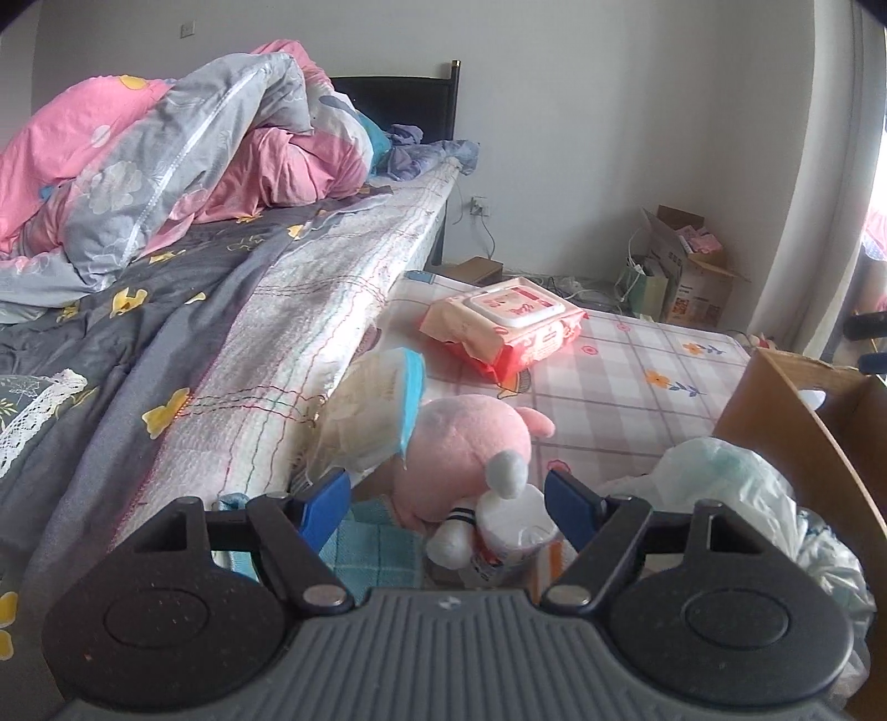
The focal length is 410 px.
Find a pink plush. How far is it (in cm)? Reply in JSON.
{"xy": [460, 431], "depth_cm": 26.0}
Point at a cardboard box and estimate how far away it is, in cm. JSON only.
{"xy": [700, 281], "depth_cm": 149.4}
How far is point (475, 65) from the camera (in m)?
1.397
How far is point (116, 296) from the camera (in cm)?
45.1
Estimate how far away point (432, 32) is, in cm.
131.1
